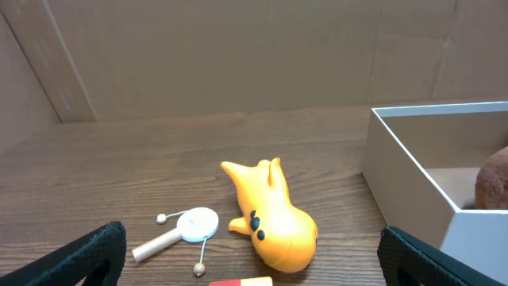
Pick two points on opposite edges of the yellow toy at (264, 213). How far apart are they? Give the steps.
Real size ~ 13.7 cm
Opposite edges: (238, 164), (296, 271)
Apparent size = sqrt((296 - 238)**2 + (271 - 164)**2) = 122 px
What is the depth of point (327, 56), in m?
0.544
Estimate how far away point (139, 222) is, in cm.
33.4
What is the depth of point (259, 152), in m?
0.455
